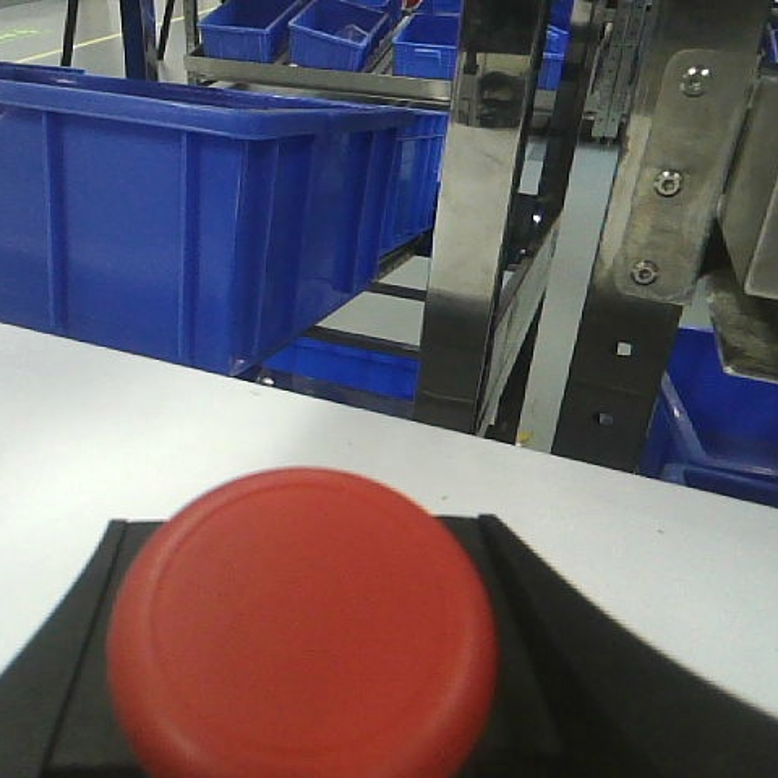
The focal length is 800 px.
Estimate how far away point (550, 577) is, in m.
0.097
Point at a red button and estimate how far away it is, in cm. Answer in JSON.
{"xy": [303, 632], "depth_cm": 8.0}
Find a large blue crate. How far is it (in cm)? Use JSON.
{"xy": [731, 436], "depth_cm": 128.4}
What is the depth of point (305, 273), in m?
0.599
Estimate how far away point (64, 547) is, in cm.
31.8
